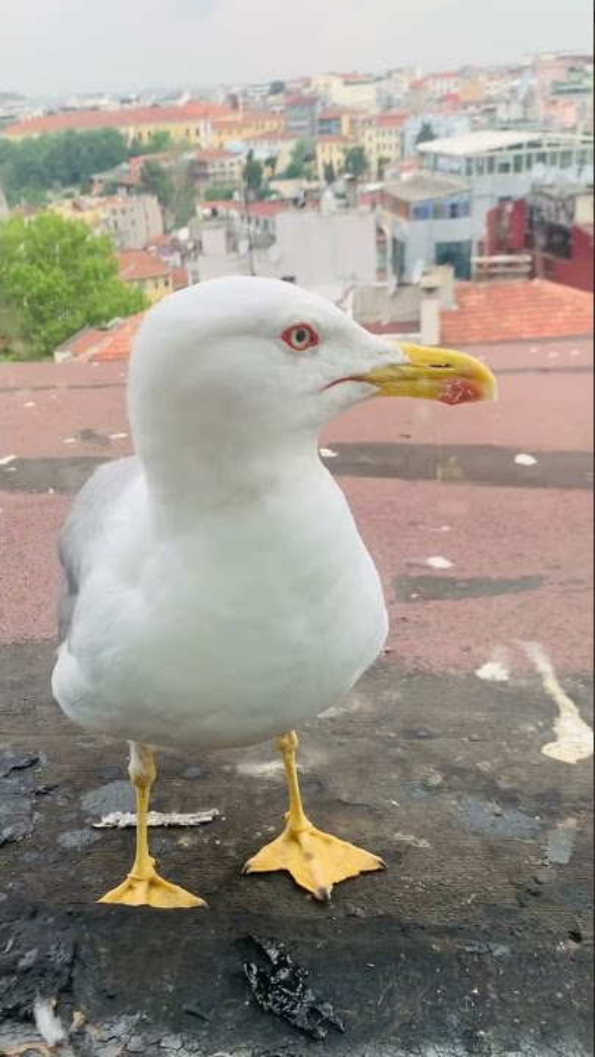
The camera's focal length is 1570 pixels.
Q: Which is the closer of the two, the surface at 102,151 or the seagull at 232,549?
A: The seagull at 232,549, I think.
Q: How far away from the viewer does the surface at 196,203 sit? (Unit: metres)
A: The surface at 196,203 sits about 1.052 metres away.
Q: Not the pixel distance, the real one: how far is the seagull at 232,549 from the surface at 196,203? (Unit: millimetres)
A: I'd say 288 millimetres.
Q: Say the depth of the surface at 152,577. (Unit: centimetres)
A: It's 89.7 centimetres away.
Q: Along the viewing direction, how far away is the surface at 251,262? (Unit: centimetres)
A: About 105.1 centimetres.
